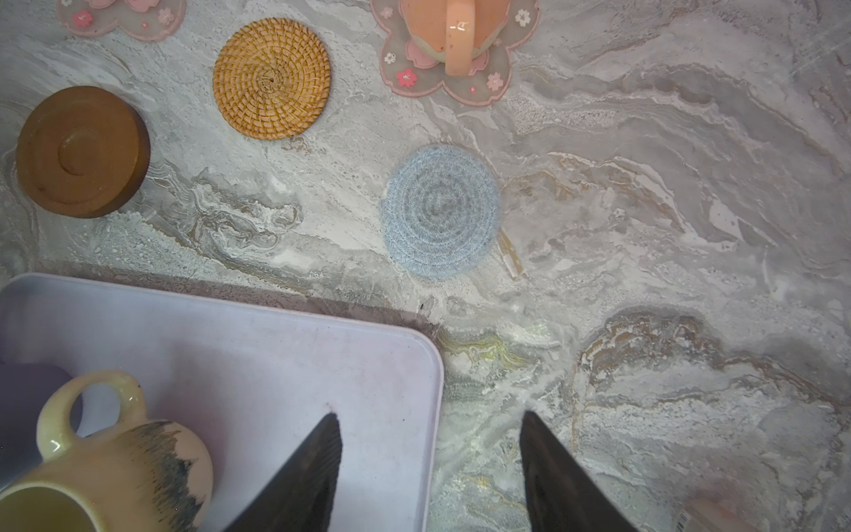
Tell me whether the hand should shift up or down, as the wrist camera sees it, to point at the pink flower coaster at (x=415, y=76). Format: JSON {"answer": "up"}
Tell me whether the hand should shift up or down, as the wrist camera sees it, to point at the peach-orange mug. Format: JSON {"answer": "up"}
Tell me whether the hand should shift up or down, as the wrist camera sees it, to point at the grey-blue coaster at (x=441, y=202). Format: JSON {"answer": "up"}
